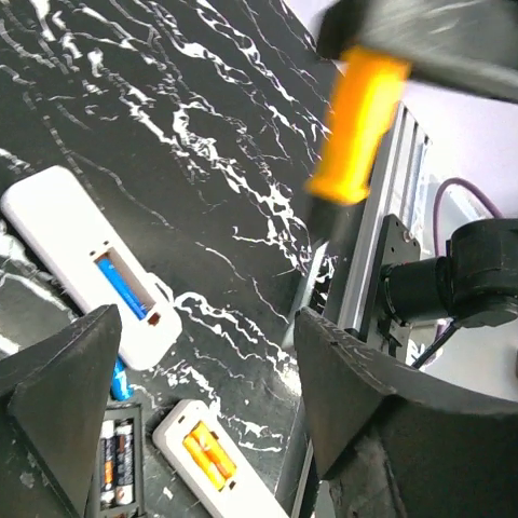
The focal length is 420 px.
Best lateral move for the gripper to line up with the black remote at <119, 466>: left.
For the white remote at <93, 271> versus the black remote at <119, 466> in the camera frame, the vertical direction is up.
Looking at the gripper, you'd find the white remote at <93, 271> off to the left in this shot.
